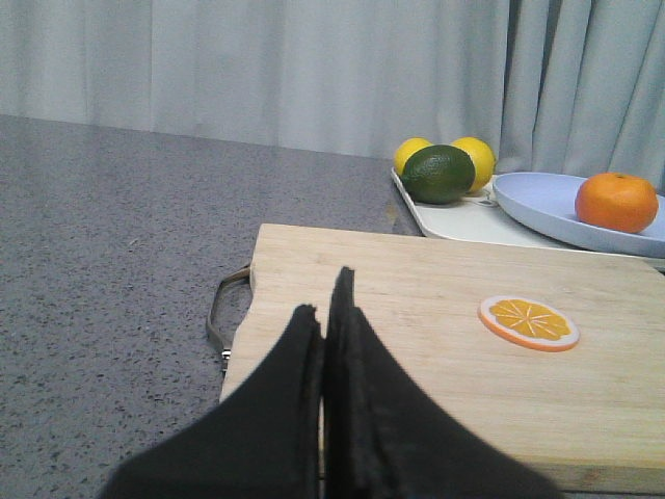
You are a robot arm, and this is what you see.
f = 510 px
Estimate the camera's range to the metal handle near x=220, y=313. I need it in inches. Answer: approx. 12.1in
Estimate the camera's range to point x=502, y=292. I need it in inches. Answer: approx. 13.8in
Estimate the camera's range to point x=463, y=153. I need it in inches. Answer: approx. 22.4in
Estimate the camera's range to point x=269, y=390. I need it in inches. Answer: approx. 3.2in
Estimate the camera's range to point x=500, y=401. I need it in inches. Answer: approx. 9.4in
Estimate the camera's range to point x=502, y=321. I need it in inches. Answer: approx. 11.9in
